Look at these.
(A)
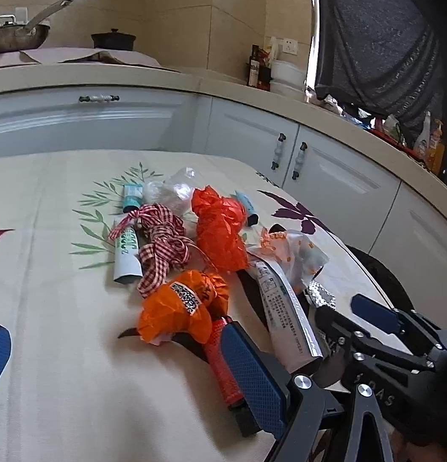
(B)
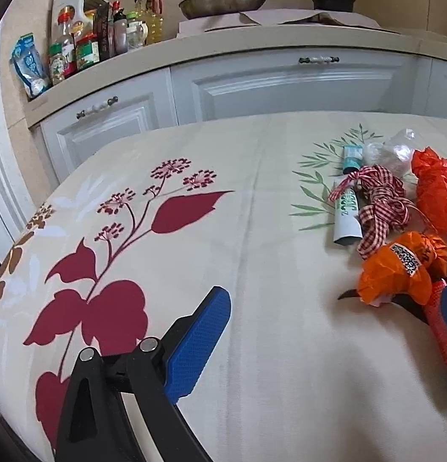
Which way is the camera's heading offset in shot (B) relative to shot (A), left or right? left
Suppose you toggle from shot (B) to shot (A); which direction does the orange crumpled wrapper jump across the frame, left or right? left
